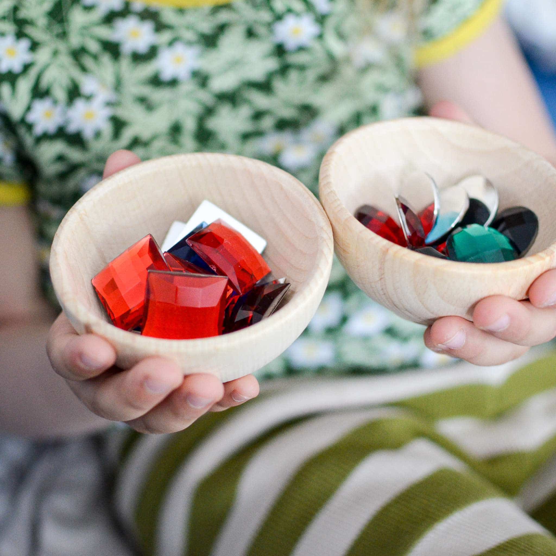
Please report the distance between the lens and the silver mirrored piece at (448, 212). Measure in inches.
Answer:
10.6in
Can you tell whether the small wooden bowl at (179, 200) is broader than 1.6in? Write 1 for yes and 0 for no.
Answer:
1
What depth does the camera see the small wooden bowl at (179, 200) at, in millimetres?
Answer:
268mm
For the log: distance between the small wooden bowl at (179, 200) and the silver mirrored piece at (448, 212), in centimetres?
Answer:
9.3cm
